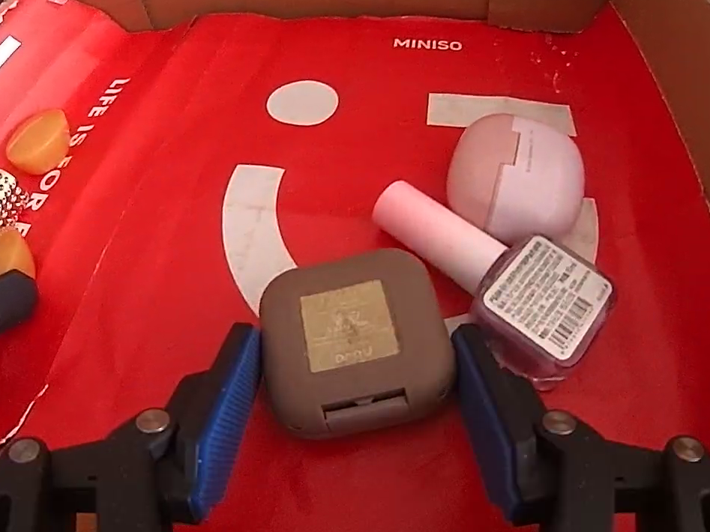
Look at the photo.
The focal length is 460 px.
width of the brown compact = 1.8 in
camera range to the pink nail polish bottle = 4.4 in
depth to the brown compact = 4.3 in
